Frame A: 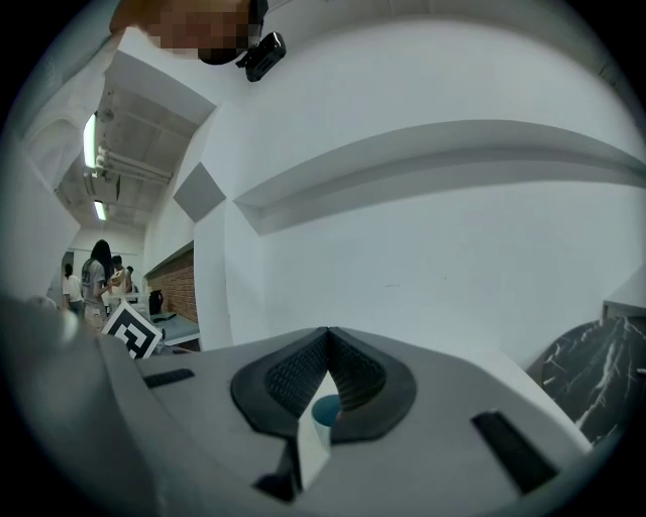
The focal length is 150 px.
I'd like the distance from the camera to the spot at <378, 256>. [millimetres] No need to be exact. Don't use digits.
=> five hundred five millimetres
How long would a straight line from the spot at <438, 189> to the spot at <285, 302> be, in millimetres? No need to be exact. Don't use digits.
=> seven hundred fifty millimetres
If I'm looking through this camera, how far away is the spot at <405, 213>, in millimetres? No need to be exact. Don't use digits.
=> four hundred seventy-two millimetres
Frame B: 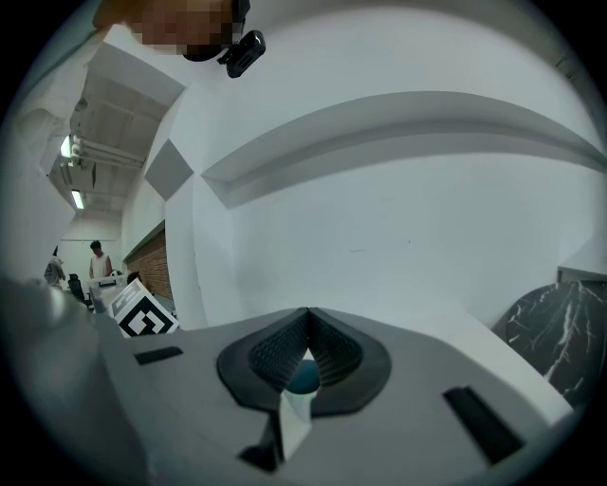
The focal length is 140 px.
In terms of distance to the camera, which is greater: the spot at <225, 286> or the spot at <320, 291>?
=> the spot at <225, 286>
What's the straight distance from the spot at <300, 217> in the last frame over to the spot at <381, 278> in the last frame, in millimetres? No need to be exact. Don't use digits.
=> three hundred sixty-six millimetres
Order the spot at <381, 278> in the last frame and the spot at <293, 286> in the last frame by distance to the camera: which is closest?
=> the spot at <381, 278> in the last frame
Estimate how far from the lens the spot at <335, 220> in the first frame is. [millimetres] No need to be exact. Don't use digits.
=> five hundred seventy-six millimetres
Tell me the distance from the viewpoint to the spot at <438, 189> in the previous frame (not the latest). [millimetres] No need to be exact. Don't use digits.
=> four hundred twenty-five millimetres
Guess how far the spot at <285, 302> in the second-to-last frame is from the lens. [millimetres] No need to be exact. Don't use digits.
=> six hundred fifty-seven millimetres
